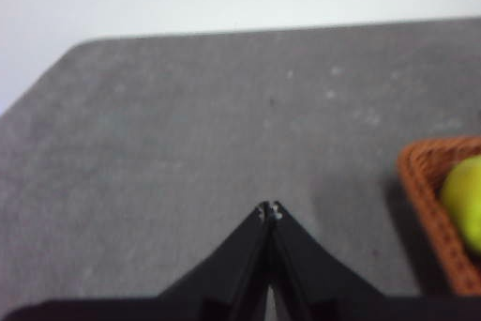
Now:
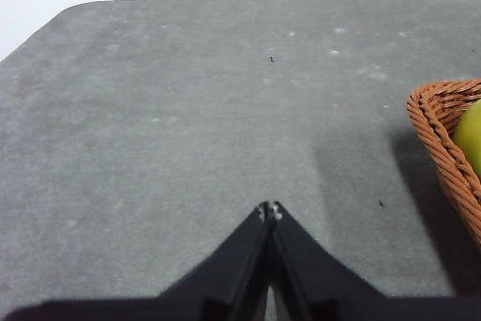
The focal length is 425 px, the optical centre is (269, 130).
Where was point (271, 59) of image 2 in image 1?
[271, 101]
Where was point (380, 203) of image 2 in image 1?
[373, 253]
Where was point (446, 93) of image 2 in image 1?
[433, 151]
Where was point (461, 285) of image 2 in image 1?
out of view
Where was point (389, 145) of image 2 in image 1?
[382, 193]
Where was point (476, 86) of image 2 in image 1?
[461, 144]
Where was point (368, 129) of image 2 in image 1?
[363, 176]
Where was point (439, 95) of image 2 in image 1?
[426, 153]
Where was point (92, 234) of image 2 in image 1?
[107, 283]
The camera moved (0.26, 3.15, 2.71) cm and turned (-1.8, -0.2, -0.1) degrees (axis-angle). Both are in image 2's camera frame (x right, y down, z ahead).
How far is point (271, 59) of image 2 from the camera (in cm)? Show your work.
Same point in image 1: (271, 101)
Lens distortion: small
With the camera's turn undone = (271, 101) rotated by (1.8, 0.2, 0.1) degrees = (273, 88)
Parallax in y = 88 - 59 = 29 px
Pixels from centre = 88 - 130 = -42 px
Depth = (focal length * move down - pixels from centre * move ahead) / parallax = (425 * 3.15 - (-42) * 2.71) / 29 = (1338.75 - (-113.82)) / 29 = 1452.57 / 29 = 50.1 cm
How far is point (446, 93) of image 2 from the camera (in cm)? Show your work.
Same point in image 1: (433, 151)
Lens distortion: small
With the camera's turn undone = (433, 151) rotated by (1.8, 0.2, 0.1) degrees = (435, 138)
Parallax in y = 138 - 93 = 45 px
Pixels from centre = 138 - 130 = 8 px
Depth = (focal length * move down - pixels from centre * move ahead) / parallax = (425 * 3.15 - 8 * 2.71) / 45 = (1338.75 - 21.68) / 45 = 1317.07 / 45 = 29.3 cm
